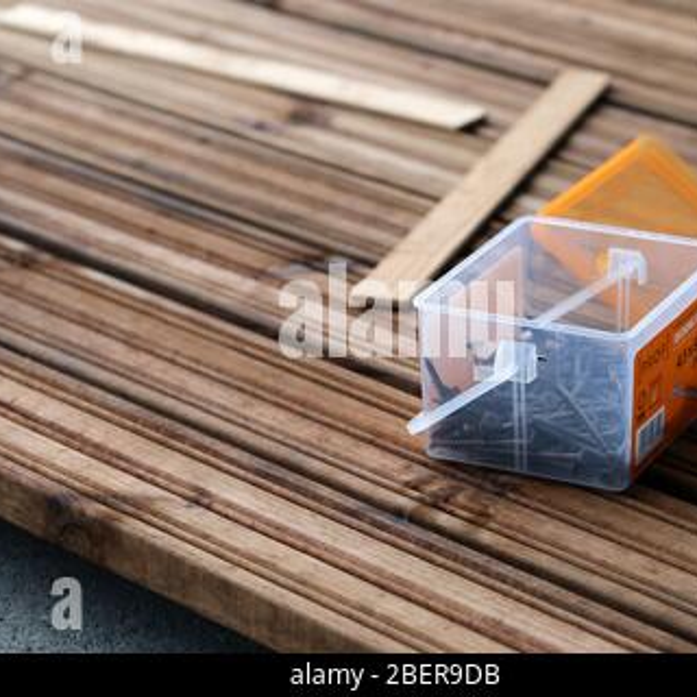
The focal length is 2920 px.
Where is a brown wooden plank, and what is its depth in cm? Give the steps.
Location: (482, 190)
Opposite edges: (362, 301), (595, 72)
Span in pixels = sqrt((595 - 362)**2 + (301 - 72)**2) = 327 px
Actual span ~ 21.1 cm
Distance = focal length * actual span / span in pixels = 2920 * 21.1 / 327 = 188.4 cm
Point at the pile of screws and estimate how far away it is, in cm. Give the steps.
Location: (547, 417)
Opposite edges: (430, 441), (628, 401)
Span in pixels = sqrt((628 - 430)**2 + (441 - 401)**2) = 202 px
Actual span ~ 10.8 cm
Distance = focal length * actual span / span in pixels = 2920 * 10.8 / 202 = 156.1 cm
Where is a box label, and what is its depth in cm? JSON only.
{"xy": [674, 377], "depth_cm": 158.2}
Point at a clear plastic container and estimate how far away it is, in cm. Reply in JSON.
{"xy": [569, 349], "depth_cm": 154.0}
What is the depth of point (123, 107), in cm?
204.0
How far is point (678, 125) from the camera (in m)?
1.989
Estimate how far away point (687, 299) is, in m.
1.567
